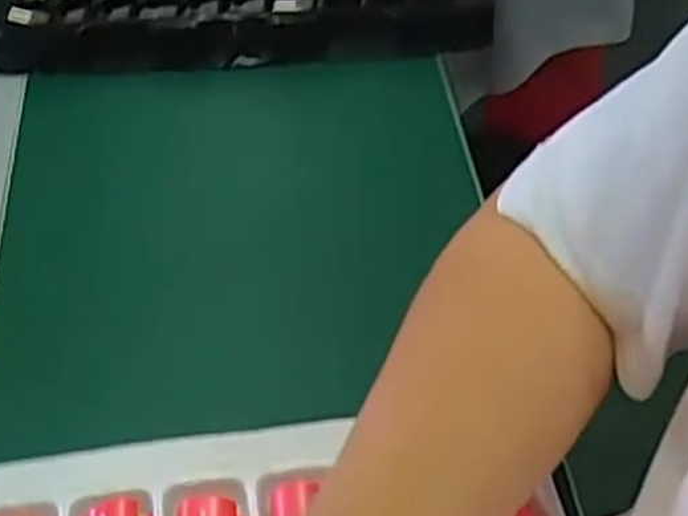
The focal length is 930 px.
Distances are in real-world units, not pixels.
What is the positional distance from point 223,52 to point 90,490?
1.128 ft

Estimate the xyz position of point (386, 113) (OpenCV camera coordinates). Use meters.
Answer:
(0.028, -0.105, 0.682)

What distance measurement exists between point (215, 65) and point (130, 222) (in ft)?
0.453

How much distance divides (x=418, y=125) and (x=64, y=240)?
0.929 feet

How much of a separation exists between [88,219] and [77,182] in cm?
3.2

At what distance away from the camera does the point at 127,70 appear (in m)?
0.654

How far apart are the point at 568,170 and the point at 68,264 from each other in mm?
454

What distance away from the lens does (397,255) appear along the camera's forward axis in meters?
0.770

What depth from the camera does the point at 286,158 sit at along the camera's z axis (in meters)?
0.692

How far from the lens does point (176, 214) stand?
2.315ft

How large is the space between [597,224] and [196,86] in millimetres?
373

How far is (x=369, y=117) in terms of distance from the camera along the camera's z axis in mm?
683

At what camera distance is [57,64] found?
649 millimetres

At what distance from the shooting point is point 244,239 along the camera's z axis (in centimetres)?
73.0

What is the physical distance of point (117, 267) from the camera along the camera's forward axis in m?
0.721

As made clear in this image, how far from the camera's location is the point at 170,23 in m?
0.653

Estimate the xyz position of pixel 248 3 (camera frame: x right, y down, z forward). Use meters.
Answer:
(-0.071, -0.183, 0.667)

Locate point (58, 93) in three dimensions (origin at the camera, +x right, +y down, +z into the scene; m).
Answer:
(-0.208, -0.119, 0.654)
